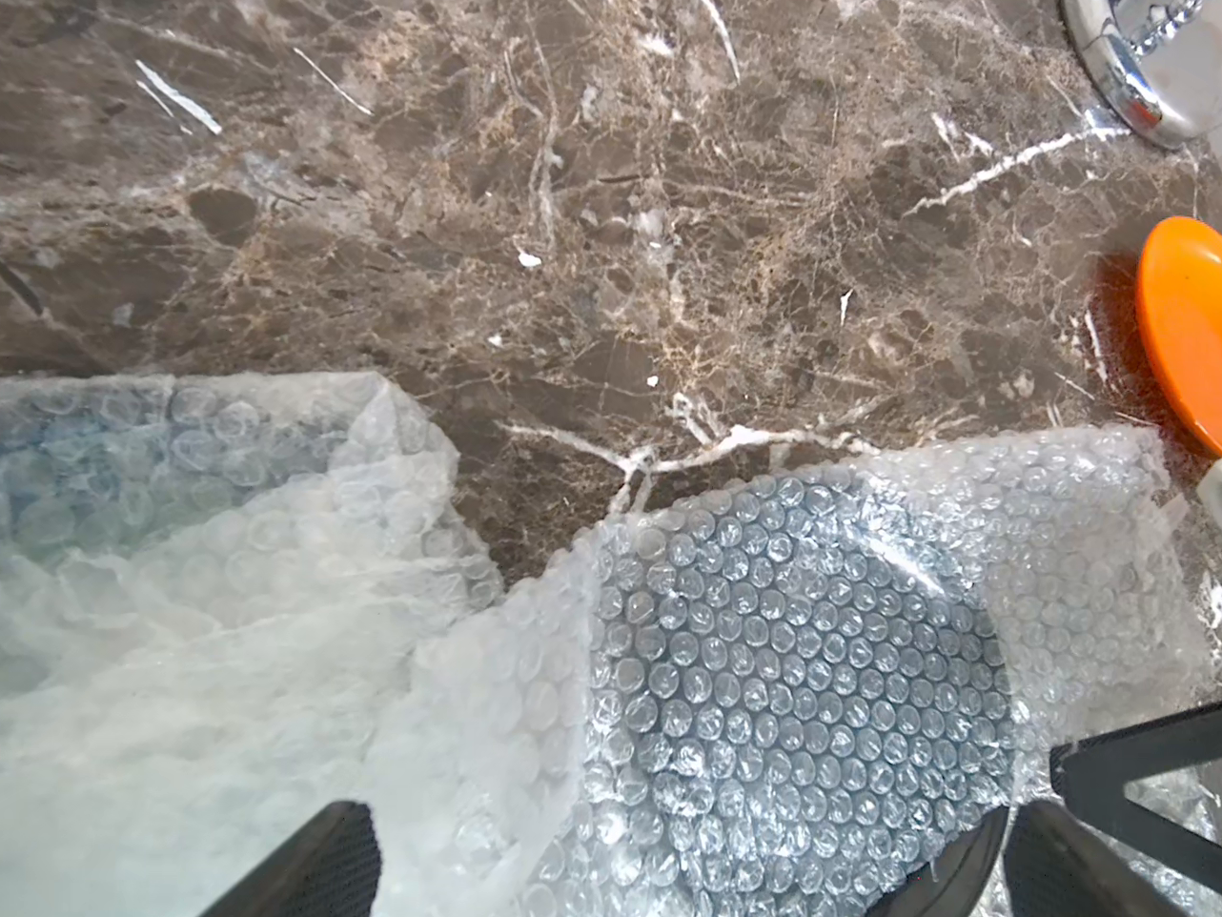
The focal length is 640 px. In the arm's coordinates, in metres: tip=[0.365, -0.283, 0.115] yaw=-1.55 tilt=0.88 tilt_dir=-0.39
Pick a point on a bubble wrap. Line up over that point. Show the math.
Bubble wrap: at (152, 621)
Where the gripper would land: (548, 778)
Error right in the image: about -0.085 m
Error up in the image: about 0.032 m
Image right, in the arm's axes = (cos(yaw), sin(yaw)) = (cos(-1.55), sin(-1.55)) = (0.021, -1.000)
Image up, in the arm's axes = (-sin(yaw), cos(yaw)) = (1.000, 0.021)
Move = error right * image right + error up * image up = -0.085 * (0.021, -1.000) + 0.032 * (1.000, 0.021) = (0.030, 0.086) m
New position = tip + move = (0.365, -0.283) + (0.030, 0.086) = (0.395, -0.197) m
Length of the move = sqrt(0.030^2 + 0.086^2) = 0.091 m
Already lined up (within 0.02 m)? 0.091 >= 0.02, so no
